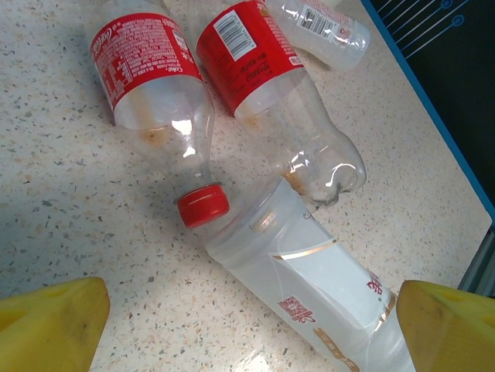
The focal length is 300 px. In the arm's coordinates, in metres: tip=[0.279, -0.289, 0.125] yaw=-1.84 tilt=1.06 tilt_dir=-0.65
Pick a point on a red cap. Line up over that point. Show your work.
Red cap: at (202, 206)
Going straight down, the gripper lands at: (148, 316)
Error right in the image ≈ 0.009 m
Error up in the image ≈ 0.055 m
Image right, in the arm's axes = (cos(yaw), sin(yaw)) = (cos(-1.84), sin(-1.84)) = (-0.266, -0.964)
Image up, in the arm's axes = (-sin(yaw), cos(yaw)) = (0.964, -0.266)
Move = error right * image right + error up * image up = 0.009 * (-0.266, -0.964) + 0.055 * (0.964, -0.266) = (0.051, -0.023) m
Target = tip + move = (0.279, -0.289) + (0.051, -0.023) = (0.330, -0.312) m
Distance to move = sqrt(0.051^2 + (-0.023)^2) = 0.056 m
Lined up already (within 0.02 m)? 0.056 >= 0.02, so no
